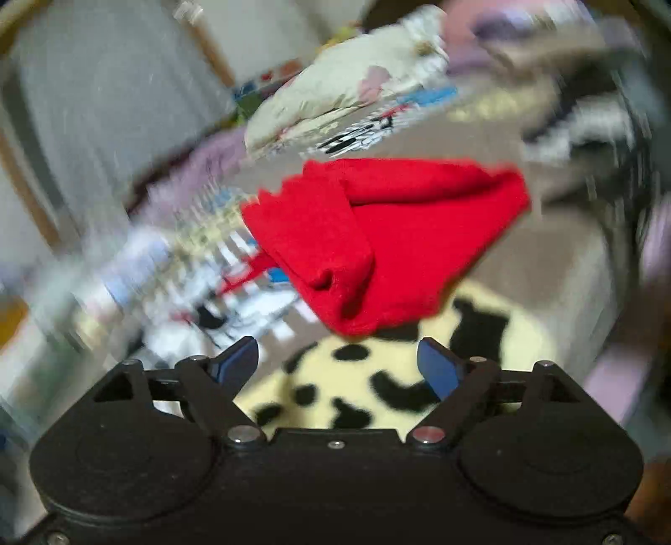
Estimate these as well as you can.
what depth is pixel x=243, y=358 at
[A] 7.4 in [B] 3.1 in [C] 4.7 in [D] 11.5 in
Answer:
C
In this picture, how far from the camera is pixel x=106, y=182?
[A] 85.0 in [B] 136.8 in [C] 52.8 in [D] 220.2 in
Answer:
C
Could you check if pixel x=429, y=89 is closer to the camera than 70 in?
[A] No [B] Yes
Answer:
B
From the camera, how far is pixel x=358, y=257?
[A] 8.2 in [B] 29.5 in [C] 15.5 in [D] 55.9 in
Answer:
A
